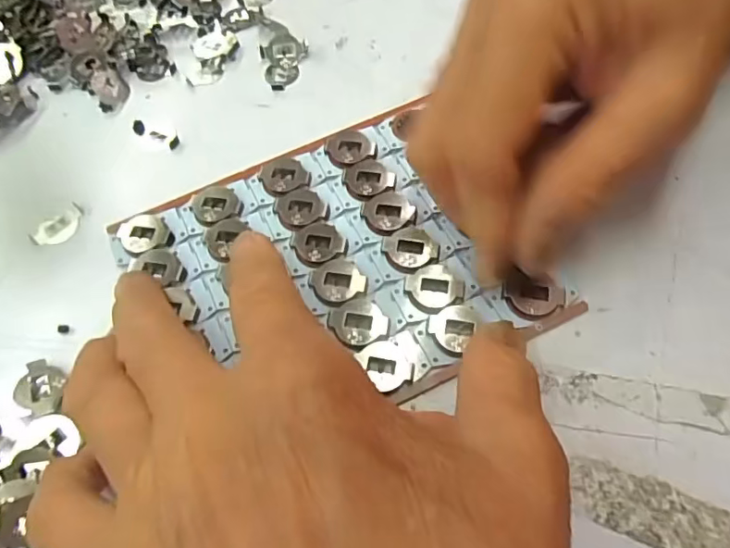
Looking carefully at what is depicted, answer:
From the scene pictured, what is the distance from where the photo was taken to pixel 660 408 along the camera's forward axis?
17.4cm

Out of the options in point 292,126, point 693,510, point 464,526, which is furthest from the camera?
point 292,126

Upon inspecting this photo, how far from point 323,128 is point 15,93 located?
0.491 feet

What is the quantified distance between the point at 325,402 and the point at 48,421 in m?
0.123

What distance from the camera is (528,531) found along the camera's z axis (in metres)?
0.100

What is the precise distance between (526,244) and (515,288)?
24 mm

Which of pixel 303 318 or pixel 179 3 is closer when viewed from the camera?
pixel 303 318

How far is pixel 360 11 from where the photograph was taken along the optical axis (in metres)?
0.271

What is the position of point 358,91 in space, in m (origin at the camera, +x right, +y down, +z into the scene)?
(-0.003, -0.085, 0.246)

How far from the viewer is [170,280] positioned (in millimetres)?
201

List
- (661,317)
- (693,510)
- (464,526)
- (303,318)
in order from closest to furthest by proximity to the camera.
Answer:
(464,526), (303,318), (693,510), (661,317)

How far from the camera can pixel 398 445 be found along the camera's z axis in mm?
108

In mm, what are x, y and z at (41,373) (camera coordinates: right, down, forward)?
(-114, 35, 186)

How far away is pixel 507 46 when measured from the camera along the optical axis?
14.7 centimetres

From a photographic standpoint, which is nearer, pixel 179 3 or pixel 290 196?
pixel 290 196

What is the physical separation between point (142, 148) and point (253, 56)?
0.071 meters

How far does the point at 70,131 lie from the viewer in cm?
24.6

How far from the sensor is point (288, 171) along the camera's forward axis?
0.220 meters

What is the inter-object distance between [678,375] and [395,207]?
0.115 meters

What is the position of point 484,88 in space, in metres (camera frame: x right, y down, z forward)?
(0.034, -0.052, 0.150)

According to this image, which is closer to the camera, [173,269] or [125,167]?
[173,269]

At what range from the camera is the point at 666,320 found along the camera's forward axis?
18.7cm

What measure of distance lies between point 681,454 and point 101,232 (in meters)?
0.226
